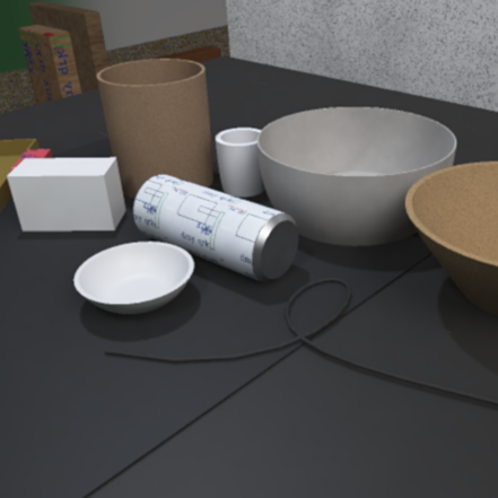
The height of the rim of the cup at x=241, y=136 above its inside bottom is 5.0 centimeters.
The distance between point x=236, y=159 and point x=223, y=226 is 14.1 centimeters.
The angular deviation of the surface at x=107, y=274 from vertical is 43°.
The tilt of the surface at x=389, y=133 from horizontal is 83°.
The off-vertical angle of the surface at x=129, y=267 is 44°.
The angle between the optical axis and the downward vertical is 60°.
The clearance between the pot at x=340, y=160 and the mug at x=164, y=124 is 6.2 centimeters.
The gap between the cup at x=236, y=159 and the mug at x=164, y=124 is 1.0 centimeters.
